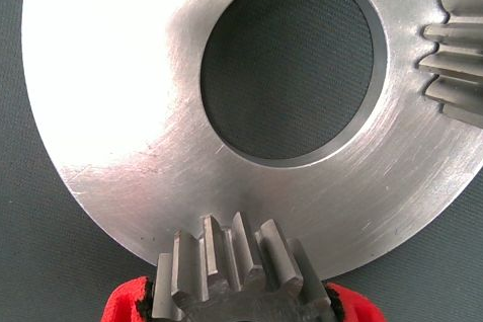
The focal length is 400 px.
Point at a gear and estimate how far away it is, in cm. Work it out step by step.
Location: (242, 310)
Opposite edges: (153, 317), (330, 308)
Span in the image = √((330 − 153)² + (317 − 308)²) = 177 px
True span ≈ 3.6 cm
Distance = focal length × true span / span in the image = 400 × 3.6 / 177 = 8.1 cm
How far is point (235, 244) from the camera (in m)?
0.088
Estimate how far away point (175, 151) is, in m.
0.106
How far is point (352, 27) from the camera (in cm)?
10.3
